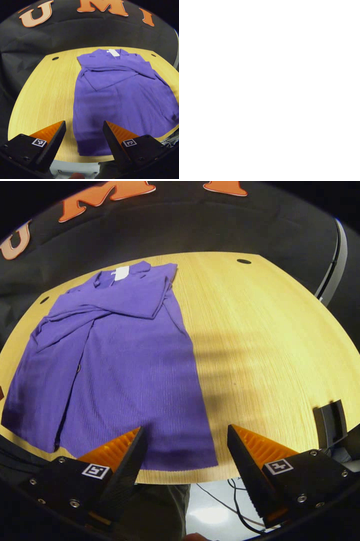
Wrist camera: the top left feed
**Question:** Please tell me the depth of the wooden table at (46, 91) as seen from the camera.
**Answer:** 307mm

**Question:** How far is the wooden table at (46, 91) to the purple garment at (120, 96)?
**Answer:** 295mm

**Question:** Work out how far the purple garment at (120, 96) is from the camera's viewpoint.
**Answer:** 246mm

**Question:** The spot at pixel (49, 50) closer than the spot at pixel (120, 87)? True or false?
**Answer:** false

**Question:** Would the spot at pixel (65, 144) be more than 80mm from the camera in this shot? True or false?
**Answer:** true

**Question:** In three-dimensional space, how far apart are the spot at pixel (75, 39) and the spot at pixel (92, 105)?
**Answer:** 594mm

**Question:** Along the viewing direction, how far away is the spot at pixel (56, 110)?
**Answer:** 243mm

